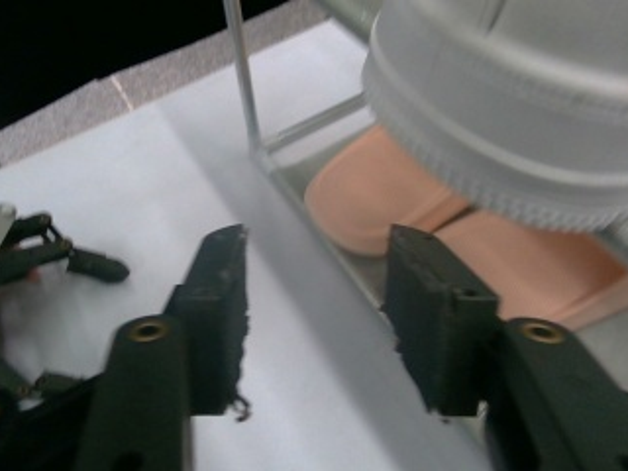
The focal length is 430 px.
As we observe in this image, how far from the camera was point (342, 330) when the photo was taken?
287 mm

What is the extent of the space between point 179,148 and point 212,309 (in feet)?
1.085

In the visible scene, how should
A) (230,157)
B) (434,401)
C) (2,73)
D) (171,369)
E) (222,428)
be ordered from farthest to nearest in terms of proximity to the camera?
(2,73)
(230,157)
(222,428)
(434,401)
(171,369)

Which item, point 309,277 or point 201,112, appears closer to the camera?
point 309,277

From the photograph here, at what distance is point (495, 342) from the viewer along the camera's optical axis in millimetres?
74

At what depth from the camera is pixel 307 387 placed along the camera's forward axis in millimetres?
269

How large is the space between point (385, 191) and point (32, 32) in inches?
40.61

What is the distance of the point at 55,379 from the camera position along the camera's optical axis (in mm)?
238

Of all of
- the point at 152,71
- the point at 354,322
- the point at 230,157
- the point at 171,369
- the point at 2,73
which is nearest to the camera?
the point at 171,369

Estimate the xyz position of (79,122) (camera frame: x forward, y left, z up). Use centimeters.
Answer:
(123.9, 71.4, 34.4)

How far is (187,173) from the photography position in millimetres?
358

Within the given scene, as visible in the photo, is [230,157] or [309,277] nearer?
[309,277]

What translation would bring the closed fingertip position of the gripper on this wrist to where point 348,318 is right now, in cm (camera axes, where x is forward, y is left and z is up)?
(17.8, -2.3, -5.0)

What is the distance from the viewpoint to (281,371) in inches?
10.81

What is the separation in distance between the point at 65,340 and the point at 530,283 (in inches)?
12.24

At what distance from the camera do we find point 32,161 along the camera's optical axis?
372 mm

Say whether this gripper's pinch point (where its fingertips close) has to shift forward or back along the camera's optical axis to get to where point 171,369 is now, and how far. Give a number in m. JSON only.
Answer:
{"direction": "back", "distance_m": 0.053}

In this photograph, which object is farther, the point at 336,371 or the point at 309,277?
the point at 309,277

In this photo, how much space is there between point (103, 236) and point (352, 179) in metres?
0.201

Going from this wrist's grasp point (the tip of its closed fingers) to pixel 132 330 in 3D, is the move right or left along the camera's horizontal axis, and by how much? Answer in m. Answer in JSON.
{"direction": "left", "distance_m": 0.030}

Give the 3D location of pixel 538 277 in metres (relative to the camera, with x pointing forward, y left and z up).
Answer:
(0.272, -0.137, -0.026)

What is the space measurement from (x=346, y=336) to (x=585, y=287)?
0.146 metres

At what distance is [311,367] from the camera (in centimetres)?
27.5

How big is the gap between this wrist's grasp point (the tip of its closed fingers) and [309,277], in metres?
0.196

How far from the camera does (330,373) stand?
27.3 cm

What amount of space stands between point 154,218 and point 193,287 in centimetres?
28.3

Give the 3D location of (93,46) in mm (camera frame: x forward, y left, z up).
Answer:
(1045, 566, 486)
